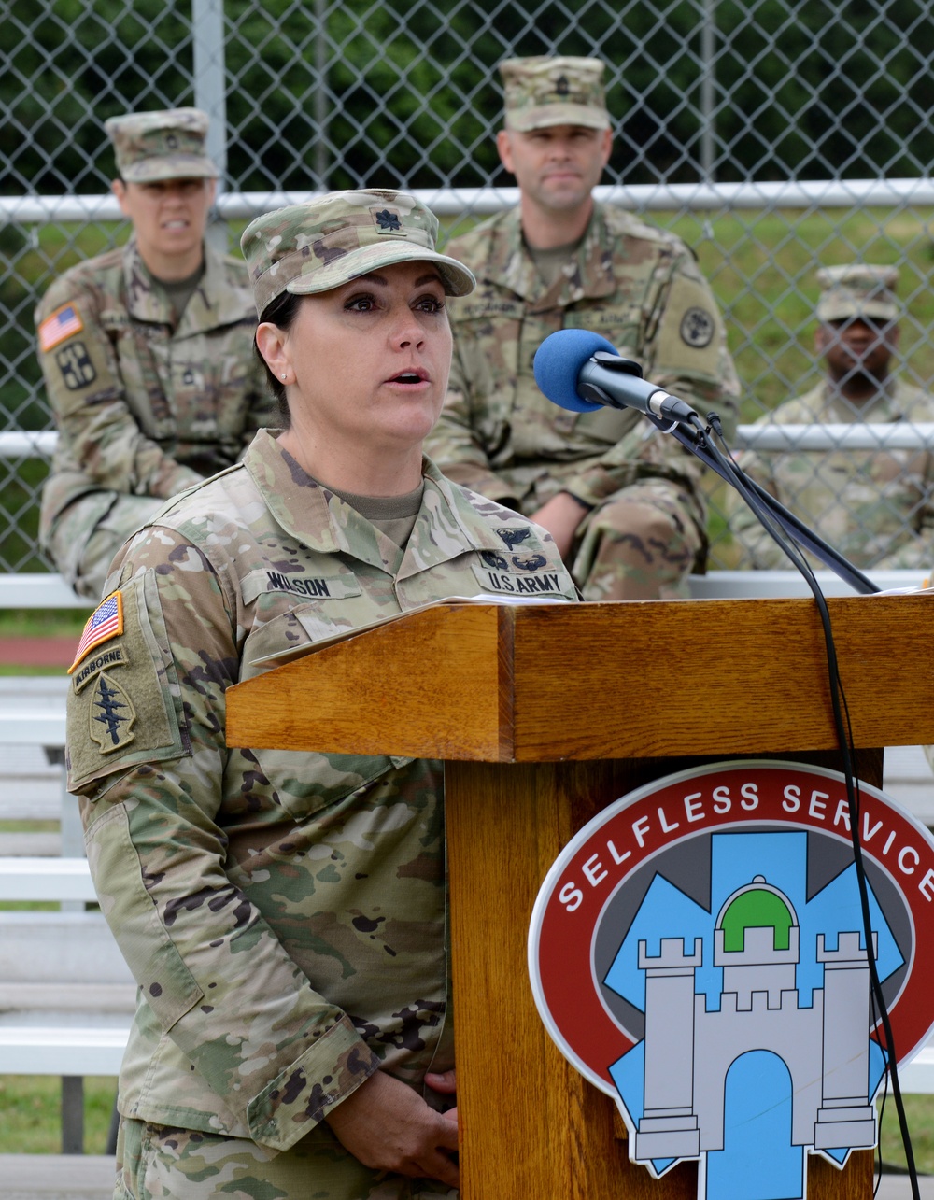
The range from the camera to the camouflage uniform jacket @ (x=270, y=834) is two hundred twenty-six centimetres.
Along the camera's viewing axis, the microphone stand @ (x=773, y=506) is two hundred seven centimetres out.
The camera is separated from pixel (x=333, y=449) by two hundred thirty-six centimetres.
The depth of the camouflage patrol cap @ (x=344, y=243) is two hundred thirty-two centimetres.
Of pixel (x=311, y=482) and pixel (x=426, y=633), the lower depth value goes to pixel (x=426, y=633).
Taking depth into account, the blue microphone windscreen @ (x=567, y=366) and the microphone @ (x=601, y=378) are five centimetres apart.
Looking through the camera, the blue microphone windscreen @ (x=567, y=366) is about two hundred seventeen centimetres away.
